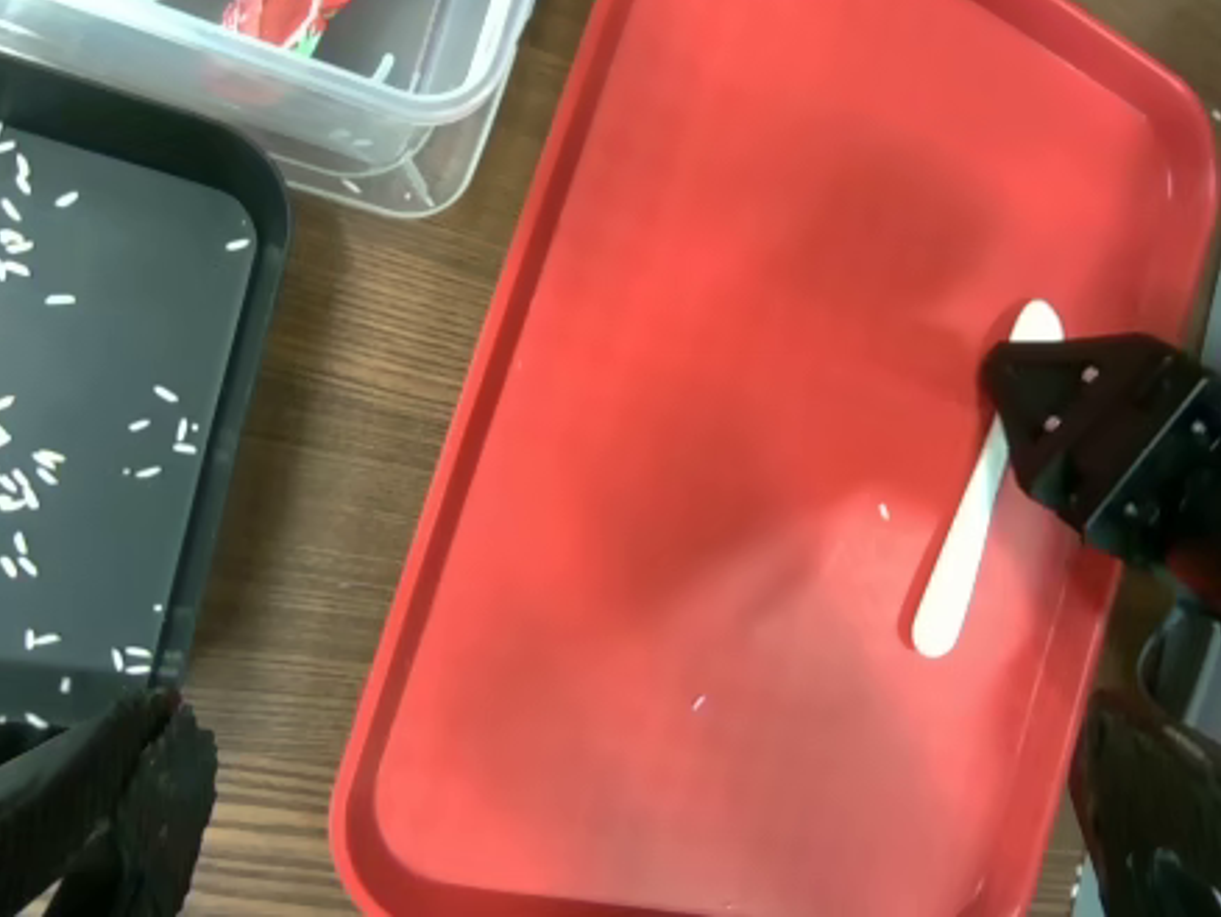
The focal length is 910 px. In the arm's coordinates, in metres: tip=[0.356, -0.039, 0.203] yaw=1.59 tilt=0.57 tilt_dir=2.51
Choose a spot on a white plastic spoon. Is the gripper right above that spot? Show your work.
White plastic spoon: at (940, 611)
Spot straight below the gripper: (402, 512)
Gap right in the picture: about 0.213 m
Gap up in the picture: about -0.048 m
Picture right, in the arm's axes = (cos(yaw), sin(yaw)) = (cos(1.59), sin(1.59)) = (-0.019, 1.000)
Picture up, in the arm's axes = (-sin(yaw), cos(yaw)) = (-1.000, -0.019)
Move = gap right * picture right + gap up * picture up = 0.213 * (-0.019, 1.000) + (-0.048) * (-1.000, -0.019) = (0.044, 0.214) m
Target = tip + move = (0.356, -0.039) + (0.044, 0.214) = (0.400, 0.175) m
Length of the move = sqrt(0.044^2 + 0.214^2) = 0.218 m
Lined up (within 0.02 m)? 0.218 >= 0.02, so no
